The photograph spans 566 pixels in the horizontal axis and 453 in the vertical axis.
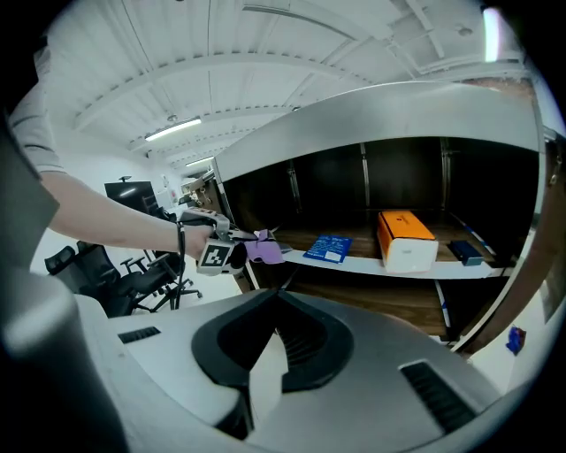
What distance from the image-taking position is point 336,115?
15.3 cm

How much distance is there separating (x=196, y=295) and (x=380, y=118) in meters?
1.858

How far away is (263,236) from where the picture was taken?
0.379 metres

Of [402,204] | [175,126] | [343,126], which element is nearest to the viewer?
[343,126]

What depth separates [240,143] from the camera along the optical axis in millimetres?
264

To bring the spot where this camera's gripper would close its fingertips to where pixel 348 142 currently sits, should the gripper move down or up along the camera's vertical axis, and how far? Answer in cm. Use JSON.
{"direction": "up", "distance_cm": 17.3}

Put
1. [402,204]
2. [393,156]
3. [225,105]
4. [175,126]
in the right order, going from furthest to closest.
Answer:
[225,105] > [175,126] > [402,204] > [393,156]

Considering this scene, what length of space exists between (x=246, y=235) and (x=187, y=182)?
557.9 centimetres

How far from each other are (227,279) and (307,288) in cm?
124.7

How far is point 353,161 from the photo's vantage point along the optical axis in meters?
0.510

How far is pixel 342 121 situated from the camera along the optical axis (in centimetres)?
15.3

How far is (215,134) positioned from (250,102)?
5.658 ft

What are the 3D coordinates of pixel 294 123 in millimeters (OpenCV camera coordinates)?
(22, -168, 189)

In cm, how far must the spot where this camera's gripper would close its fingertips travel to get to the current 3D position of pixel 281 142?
22.8

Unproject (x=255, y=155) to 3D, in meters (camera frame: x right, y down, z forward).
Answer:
(-0.053, -0.145, 0.257)

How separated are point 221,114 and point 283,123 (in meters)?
3.617

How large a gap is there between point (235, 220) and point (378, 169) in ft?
1.957

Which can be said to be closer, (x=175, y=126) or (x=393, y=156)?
(x=393, y=156)

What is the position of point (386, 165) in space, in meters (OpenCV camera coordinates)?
(0.440, -0.248, 0.439)

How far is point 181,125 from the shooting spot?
1.792m

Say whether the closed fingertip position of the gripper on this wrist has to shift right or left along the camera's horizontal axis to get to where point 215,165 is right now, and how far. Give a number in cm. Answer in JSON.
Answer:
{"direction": "left", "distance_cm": 17.9}

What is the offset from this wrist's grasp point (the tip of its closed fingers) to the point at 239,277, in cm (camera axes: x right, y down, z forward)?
(-23.1, 24.9, 61.8)

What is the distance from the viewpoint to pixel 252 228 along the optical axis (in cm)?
46.8

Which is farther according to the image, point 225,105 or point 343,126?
point 225,105

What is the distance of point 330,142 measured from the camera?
0.176 metres

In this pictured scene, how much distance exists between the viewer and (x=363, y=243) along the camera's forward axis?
0.320 meters
